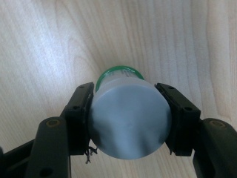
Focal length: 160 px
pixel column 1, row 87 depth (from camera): 13.5 cm
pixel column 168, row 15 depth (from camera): 13.3 cm
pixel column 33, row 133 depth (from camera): 15.4 cm
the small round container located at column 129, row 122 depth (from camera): 7.6 cm
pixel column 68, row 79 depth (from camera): 14.0 cm
